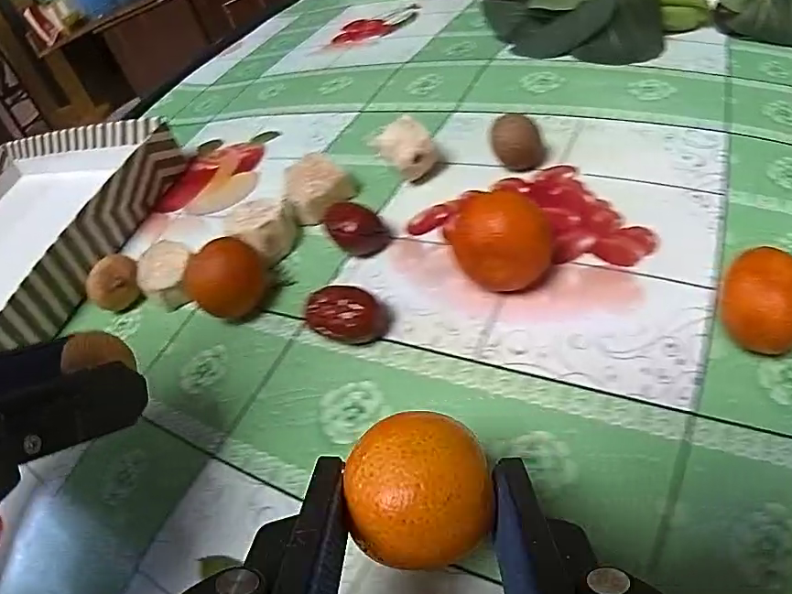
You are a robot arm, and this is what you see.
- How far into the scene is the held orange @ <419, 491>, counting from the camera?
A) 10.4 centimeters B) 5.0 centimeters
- A
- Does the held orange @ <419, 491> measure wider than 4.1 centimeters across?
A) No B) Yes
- A
